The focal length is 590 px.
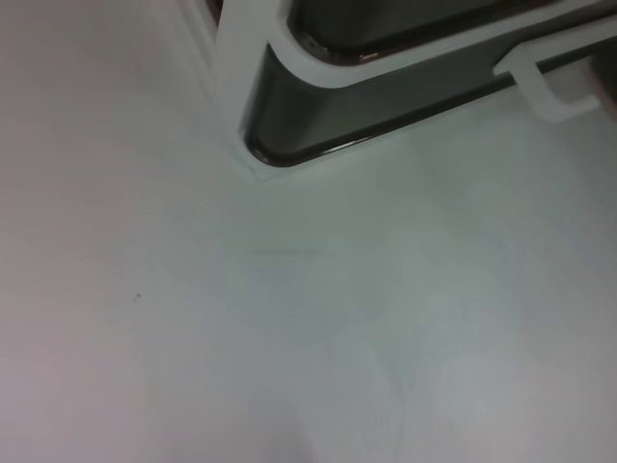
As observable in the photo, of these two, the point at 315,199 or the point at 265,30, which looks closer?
the point at 265,30

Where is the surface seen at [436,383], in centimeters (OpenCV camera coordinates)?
(5.7, 6.5, 26.5)

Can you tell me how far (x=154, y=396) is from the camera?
0.811 feet

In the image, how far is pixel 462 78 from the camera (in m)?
0.248

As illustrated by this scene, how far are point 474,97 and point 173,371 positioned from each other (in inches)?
7.39

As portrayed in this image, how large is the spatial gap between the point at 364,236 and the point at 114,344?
117mm

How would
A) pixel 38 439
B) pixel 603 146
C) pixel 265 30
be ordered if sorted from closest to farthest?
1. pixel 265 30
2. pixel 38 439
3. pixel 603 146

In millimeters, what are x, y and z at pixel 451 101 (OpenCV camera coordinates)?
(67, -64, 277)

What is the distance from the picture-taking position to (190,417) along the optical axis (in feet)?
0.815

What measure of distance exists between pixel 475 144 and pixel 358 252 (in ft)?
0.254

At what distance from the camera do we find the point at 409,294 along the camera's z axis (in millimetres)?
267

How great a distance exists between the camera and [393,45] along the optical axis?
181 millimetres

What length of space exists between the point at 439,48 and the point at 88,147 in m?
0.150

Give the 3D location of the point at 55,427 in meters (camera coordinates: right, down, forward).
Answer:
(-0.102, 0.076, 0.240)

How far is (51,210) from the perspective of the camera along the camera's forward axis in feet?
0.814

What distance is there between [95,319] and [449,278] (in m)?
0.155

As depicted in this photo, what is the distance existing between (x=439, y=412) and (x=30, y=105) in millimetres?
220

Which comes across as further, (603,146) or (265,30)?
(603,146)

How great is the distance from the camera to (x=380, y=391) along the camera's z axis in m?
0.261

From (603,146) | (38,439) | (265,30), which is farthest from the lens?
(603,146)

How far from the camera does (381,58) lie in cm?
17.9

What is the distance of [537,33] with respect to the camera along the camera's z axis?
0.232 metres

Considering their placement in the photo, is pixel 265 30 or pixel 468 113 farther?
pixel 468 113
